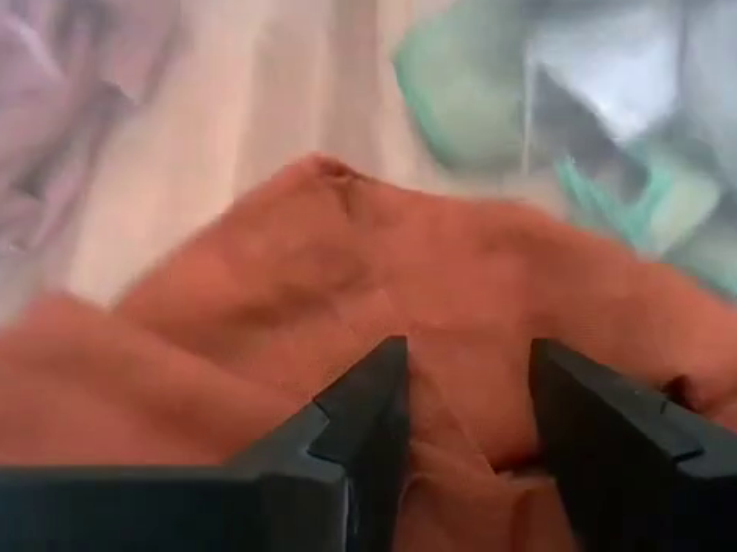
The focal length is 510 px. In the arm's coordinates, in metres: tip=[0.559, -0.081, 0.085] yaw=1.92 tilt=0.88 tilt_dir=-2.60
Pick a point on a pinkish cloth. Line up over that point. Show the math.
Pinkish cloth: pixel (82, 58)
Going straight down, the gripper lands at: (509, 434)
Gap right in the picture ≈ -0.264 m
Gap up in the picture ≈ 0.252 m
Picture right, in the arm's axes = (cos(yaw), sin(yaw)) = (cos(1.92), sin(1.92)) = (-0.342, 0.940)
Picture up, in the arm's axes = (-sin(yaw), cos(yaw)) = (-0.940, -0.342)
Move = gap right * picture right + gap up * picture up = -0.264 * (-0.342, 0.940) + 0.252 * (-0.940, -0.342) = (-0.147, -0.334) m
New position = tip + move = (0.559, -0.081) + (-0.147, -0.334) = (0.412, -0.415) m
Distance to move = sqrt((-0.147)^2 + (-0.334)^2) = 0.365 m
Already lined up (within 0.02 m)? 0.365 >= 0.02, so no
